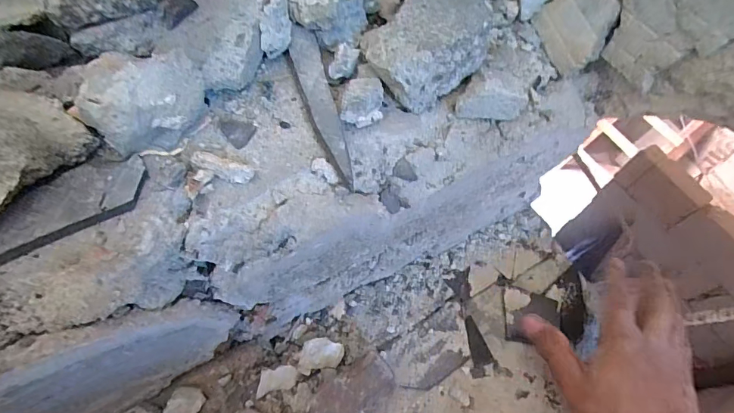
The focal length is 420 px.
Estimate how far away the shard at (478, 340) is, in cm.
38.1
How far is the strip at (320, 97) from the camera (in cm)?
25.7
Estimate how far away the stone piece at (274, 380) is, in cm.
34.0
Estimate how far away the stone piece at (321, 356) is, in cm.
34.7
